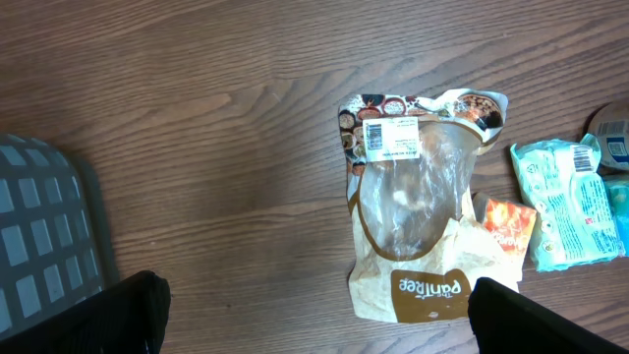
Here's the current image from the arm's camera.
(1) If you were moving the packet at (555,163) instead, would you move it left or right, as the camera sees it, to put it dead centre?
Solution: left
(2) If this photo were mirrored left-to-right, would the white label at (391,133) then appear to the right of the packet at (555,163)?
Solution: yes
